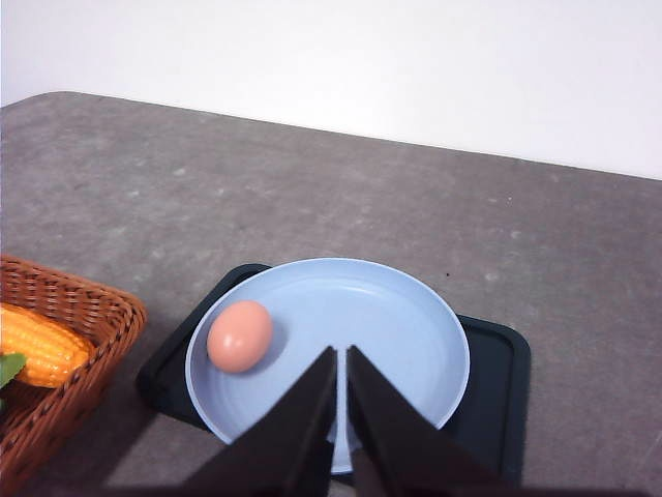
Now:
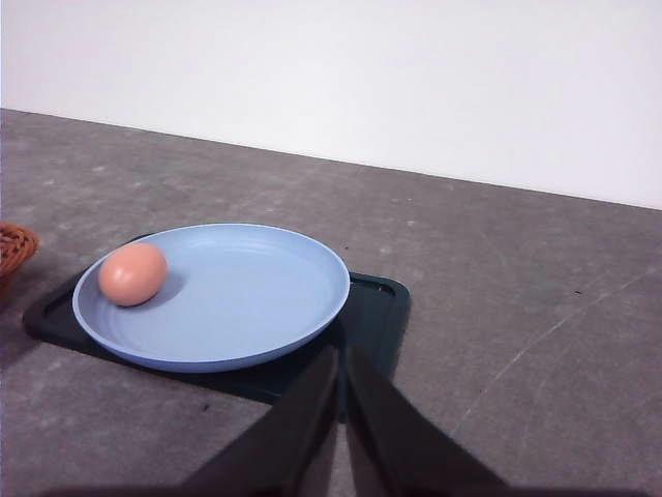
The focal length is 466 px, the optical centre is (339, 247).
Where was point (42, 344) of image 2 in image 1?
[159, 415]
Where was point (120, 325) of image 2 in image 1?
[232, 396]
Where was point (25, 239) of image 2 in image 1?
[133, 312]
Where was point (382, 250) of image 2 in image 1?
[487, 276]
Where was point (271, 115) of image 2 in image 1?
[349, 97]
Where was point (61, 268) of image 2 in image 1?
[163, 312]
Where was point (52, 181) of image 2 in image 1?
[137, 192]
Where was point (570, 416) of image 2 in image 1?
out of view
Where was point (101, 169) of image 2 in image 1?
[183, 172]
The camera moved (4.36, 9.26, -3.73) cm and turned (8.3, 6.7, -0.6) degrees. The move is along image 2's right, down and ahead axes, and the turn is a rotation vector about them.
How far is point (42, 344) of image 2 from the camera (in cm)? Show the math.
In image 1: (159, 415)
Lens distortion: small
Without the rotation = (159, 415) rotated by (-8.3, -6.7, 0.6) degrees = (75, 506)
Shift in y = 506 − 344 = 162 px
Pixels from centre = 506 − 247 = 259 px
Depth = (focal length × move down − pixels from centre × move ahead) / shift = (466 × 9.26 − 259 × (-3.73)) / 162 = (4315.16 − (-966.07)) / 162 = 5281.23 / 162 = 32.6 cm
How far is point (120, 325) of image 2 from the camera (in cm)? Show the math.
In image 1: (232, 396)
Lens distortion: small
Without the rotation = (232, 396) rotated by (-8.3, -6.7, 0.6) degrees = (162, 480)
Shift in y = 480 − 325 = 155 px
Pixels from centre = 480 − 247 = 233 px
Depth = (focal length × move down − pixels from centre × move ahead) / shift = (466 × 9.26 − 233 × (-3.73)) / 155 = (4315.16 − (-869.09)) / 155 = 5184.25 / 155 = 33.4 cm
